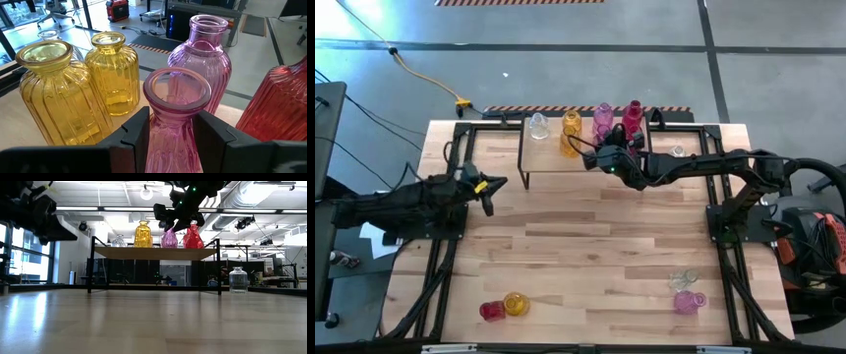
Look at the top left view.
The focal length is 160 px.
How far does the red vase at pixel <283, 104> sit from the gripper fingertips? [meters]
0.10 m

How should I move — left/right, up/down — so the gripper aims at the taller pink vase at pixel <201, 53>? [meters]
0.03 m to the right; 0.04 m up

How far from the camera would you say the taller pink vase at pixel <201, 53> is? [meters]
0.13 m

